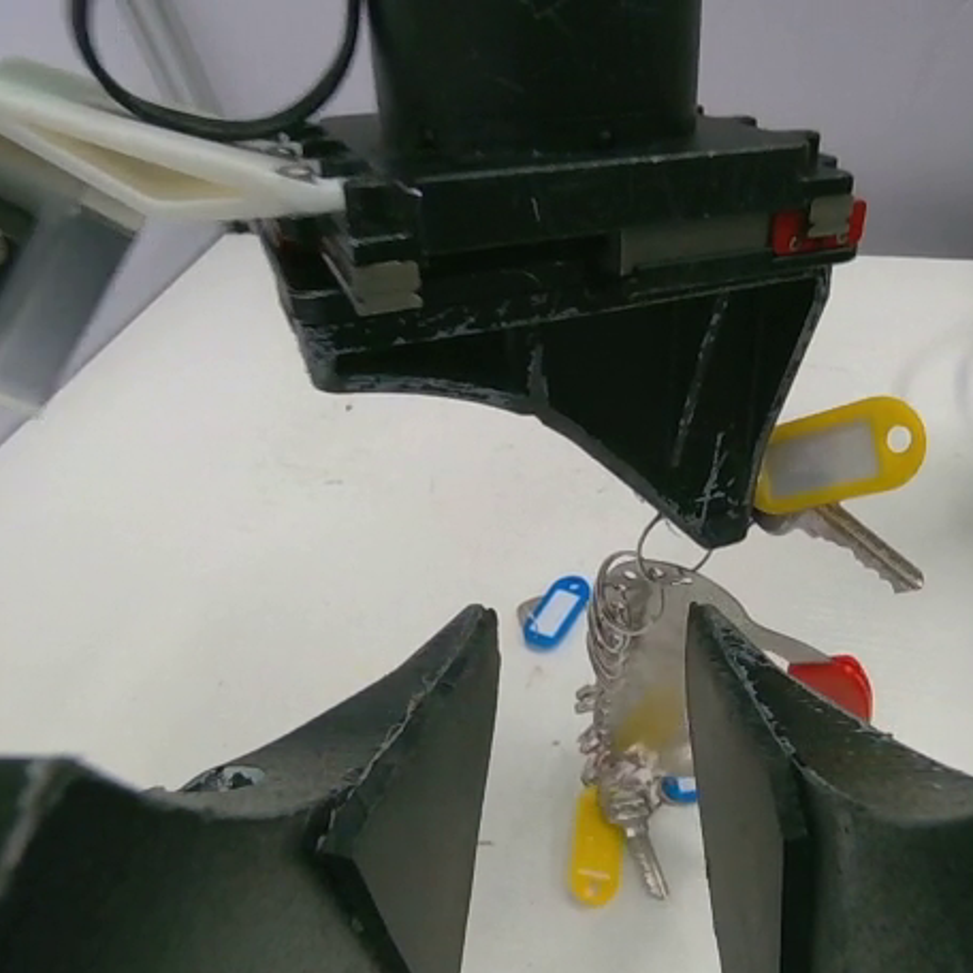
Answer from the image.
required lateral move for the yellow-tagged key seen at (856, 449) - right
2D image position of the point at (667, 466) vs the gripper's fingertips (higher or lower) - higher
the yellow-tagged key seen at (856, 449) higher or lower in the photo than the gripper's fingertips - higher
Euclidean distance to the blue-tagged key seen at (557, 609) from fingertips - 12 inches
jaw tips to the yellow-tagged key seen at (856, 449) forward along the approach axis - 2 inches
